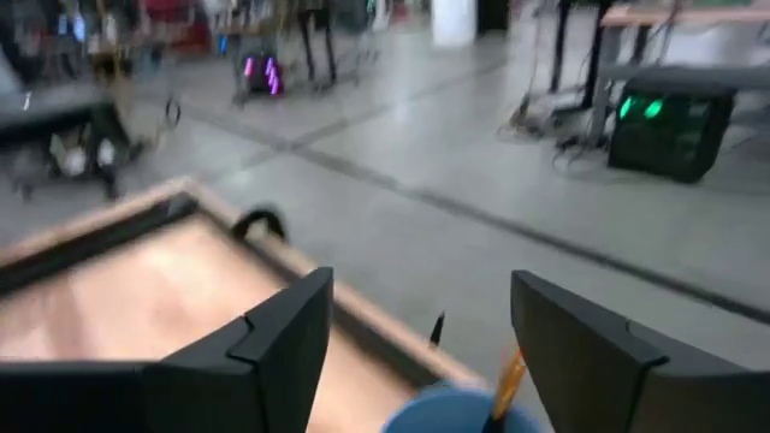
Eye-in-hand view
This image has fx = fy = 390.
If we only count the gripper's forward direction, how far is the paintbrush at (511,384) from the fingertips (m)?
0.051 m.
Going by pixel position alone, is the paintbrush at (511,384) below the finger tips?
Yes.
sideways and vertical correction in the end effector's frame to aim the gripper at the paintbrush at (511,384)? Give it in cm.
5.0 cm right, 8.4 cm down.
